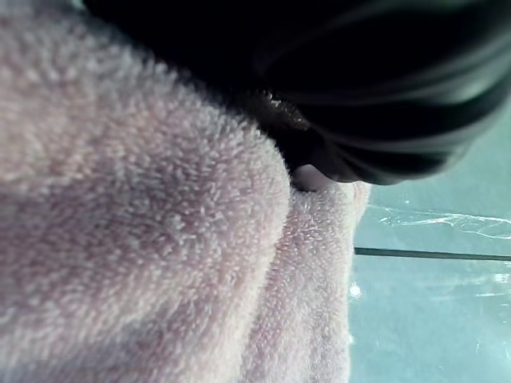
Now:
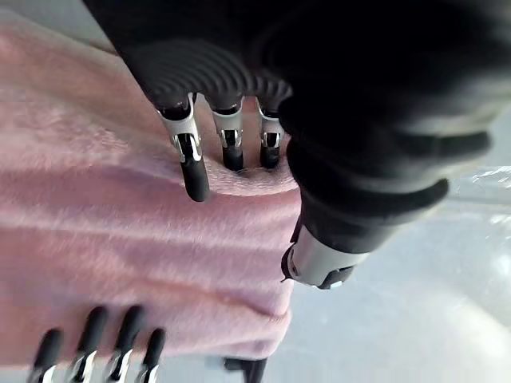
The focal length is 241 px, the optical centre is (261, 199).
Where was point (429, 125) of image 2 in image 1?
moved
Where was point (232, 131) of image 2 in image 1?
moved
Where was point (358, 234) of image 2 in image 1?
on the gripper
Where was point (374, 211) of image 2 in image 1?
on the gripper
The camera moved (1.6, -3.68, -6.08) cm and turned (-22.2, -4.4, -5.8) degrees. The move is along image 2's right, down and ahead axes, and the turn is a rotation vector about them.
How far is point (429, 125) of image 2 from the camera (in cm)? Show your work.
Match in image 1: it moved, so can't triangulate
Depth ≈ 5.0 cm
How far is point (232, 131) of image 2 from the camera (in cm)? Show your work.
Match in image 1: it moved, so can't triangulate
Depth ≈ 14.2 cm
